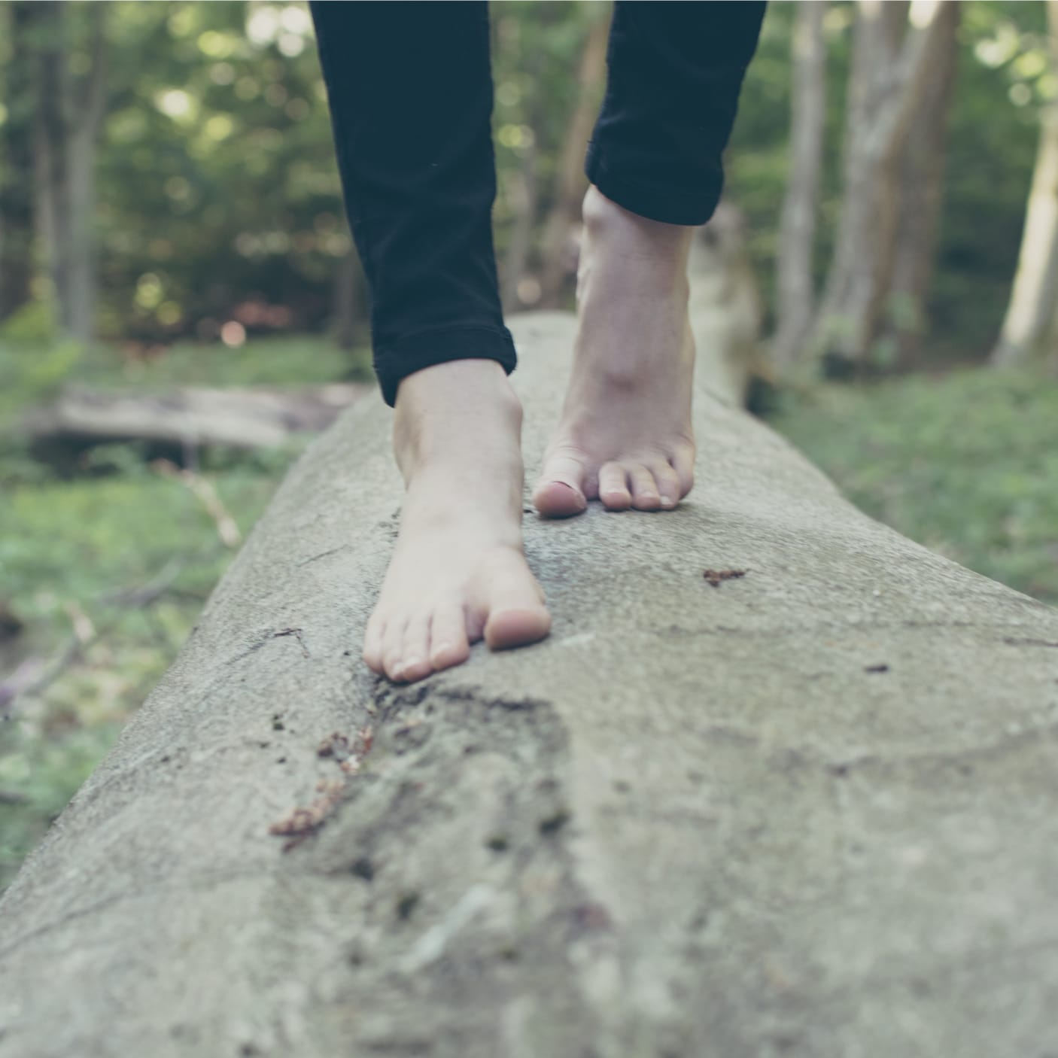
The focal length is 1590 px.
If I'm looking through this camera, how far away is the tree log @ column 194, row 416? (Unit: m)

about 3.2 m

